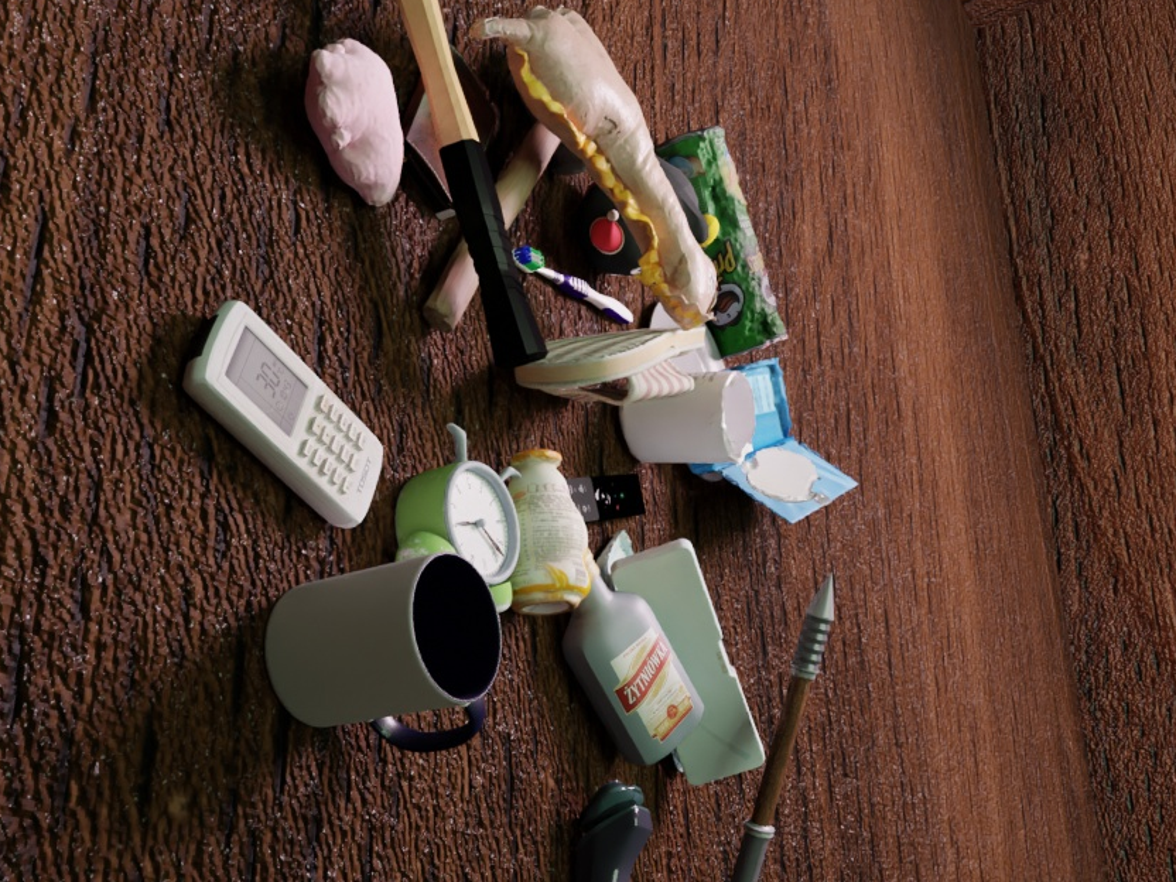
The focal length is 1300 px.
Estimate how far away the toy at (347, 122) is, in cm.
80.0
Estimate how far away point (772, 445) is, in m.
1.211
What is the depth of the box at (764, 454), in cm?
108.3
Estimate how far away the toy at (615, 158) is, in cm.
96.7
